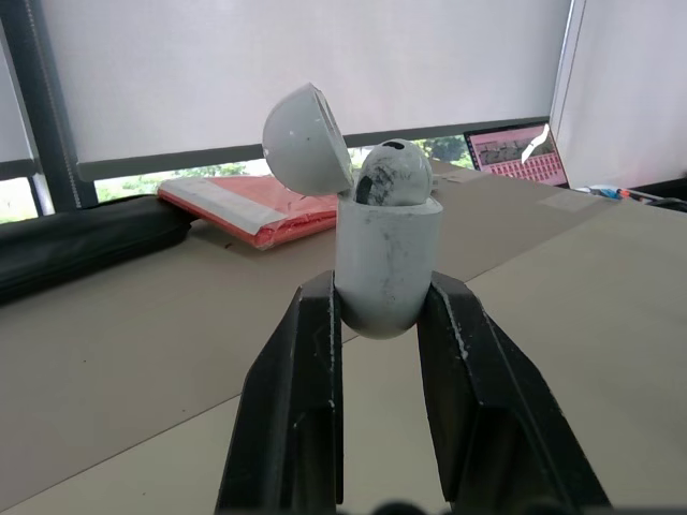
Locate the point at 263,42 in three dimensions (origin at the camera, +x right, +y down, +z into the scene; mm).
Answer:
(-146, -387, 747)

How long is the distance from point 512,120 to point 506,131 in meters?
0.141

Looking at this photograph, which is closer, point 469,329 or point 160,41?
point 469,329

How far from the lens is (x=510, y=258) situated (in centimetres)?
42.2

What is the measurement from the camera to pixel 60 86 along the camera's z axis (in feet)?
1.977

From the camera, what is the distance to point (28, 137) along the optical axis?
60.9 cm

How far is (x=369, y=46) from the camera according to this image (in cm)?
86.4

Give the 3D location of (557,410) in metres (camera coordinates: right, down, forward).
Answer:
(0.032, 0.022, 0.062)

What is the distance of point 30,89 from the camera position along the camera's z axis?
0.587 meters

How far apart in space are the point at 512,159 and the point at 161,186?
2.852 feet

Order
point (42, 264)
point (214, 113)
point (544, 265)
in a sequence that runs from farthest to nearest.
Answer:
point (214, 113) → point (544, 265) → point (42, 264)

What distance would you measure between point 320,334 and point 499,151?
1.074 metres

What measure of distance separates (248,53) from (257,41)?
0.087 feet

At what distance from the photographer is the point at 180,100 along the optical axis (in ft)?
2.299

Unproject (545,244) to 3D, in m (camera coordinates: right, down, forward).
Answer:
(0.219, -0.017, 0.459)

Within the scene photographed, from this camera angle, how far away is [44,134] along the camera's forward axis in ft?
2.023

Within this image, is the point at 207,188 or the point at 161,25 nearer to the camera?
the point at 207,188

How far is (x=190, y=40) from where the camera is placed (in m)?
0.681

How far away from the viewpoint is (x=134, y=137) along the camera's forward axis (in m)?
0.680

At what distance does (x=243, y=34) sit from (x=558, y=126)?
963 millimetres

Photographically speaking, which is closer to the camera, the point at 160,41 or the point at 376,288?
the point at 376,288

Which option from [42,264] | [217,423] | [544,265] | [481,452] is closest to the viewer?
[481,452]

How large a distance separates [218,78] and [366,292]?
749 mm
